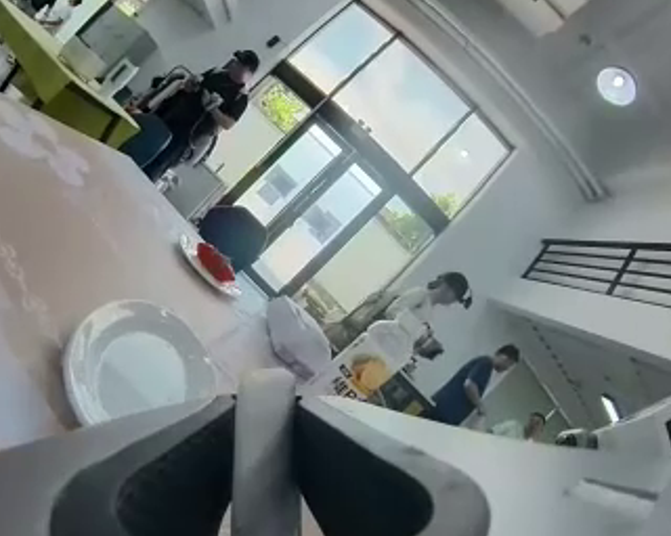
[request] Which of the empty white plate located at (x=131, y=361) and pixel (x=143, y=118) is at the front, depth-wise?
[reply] The empty white plate located at (x=131, y=361).
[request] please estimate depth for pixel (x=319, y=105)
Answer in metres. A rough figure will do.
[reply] 4.26 metres.
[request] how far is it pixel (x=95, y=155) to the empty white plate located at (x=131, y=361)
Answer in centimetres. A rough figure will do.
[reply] 44 centimetres.
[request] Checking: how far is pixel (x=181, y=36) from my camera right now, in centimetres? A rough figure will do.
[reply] 356 centimetres.
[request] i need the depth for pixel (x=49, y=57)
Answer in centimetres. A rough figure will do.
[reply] 77 centimetres.
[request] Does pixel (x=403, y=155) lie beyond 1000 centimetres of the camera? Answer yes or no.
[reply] No.
